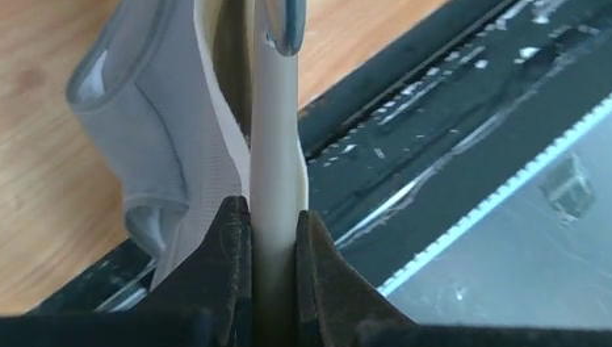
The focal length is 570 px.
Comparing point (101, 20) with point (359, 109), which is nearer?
point (101, 20)

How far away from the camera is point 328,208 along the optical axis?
41.3 centimetres

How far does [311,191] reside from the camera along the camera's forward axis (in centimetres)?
40.5

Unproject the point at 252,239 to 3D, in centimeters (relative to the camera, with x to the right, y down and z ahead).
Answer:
(-1.1, 1.3, 11.4)

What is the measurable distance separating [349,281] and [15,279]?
0.319 m

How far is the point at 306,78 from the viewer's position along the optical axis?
38.3 centimetres

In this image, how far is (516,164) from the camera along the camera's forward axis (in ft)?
1.513

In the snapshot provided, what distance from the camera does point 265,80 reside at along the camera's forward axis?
0.391 feet

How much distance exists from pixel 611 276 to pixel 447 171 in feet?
0.715

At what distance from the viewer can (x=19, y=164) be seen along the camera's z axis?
1.086 feet

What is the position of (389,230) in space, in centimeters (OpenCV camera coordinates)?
(6.2, 4.2, 43.3)

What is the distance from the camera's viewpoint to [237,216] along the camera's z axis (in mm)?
128

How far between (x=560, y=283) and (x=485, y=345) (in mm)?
530

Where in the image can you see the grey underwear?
(142, 90)

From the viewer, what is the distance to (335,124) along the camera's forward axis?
0.402 m

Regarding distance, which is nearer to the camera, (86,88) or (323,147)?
(86,88)

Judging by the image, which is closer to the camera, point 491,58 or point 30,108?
point 30,108

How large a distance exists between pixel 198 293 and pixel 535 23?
423 millimetres
